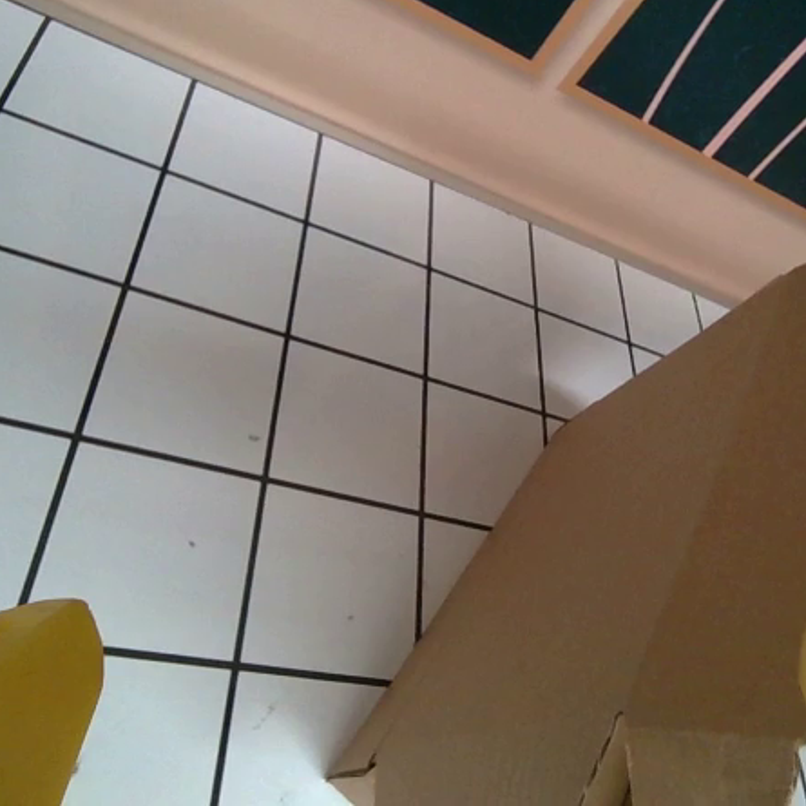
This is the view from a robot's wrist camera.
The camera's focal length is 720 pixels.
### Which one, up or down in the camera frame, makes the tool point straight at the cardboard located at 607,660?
down

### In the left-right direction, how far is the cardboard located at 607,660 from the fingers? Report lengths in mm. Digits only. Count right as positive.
+52

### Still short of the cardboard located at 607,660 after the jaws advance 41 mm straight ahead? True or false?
true

